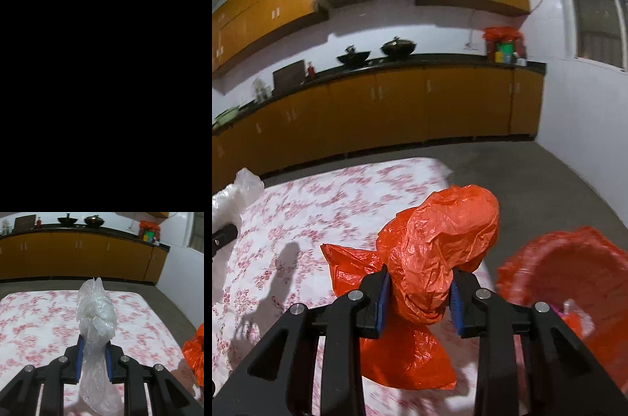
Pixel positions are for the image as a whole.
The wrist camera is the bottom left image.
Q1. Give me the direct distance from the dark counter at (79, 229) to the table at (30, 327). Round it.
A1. 140 centimeters

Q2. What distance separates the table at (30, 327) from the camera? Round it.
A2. 24 centimeters

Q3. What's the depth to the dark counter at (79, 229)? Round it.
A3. 111 centimeters

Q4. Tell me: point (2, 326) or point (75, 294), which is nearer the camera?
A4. Point (2, 326)

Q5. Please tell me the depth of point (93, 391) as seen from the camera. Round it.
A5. 10 centimeters

